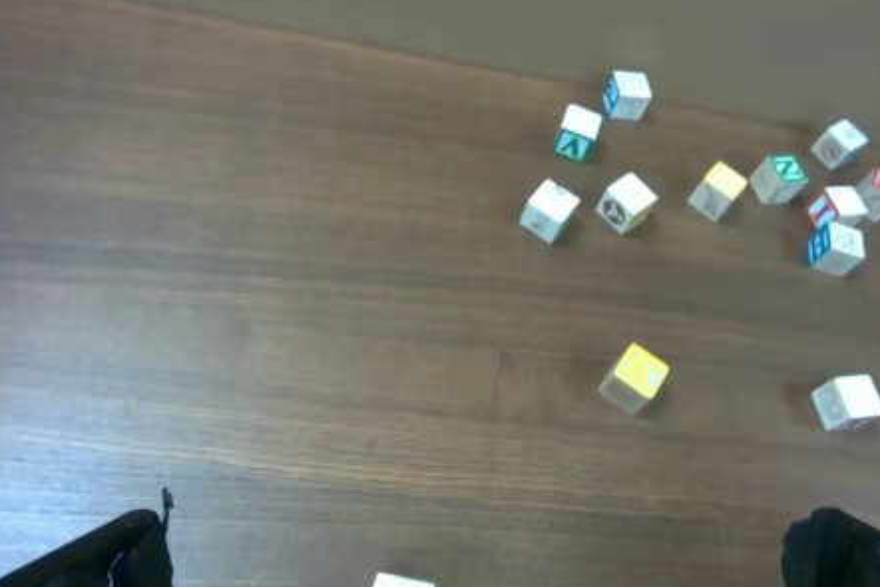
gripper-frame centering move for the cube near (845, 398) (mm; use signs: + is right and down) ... (245, 176)
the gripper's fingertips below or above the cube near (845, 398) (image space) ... below
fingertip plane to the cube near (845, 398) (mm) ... 303
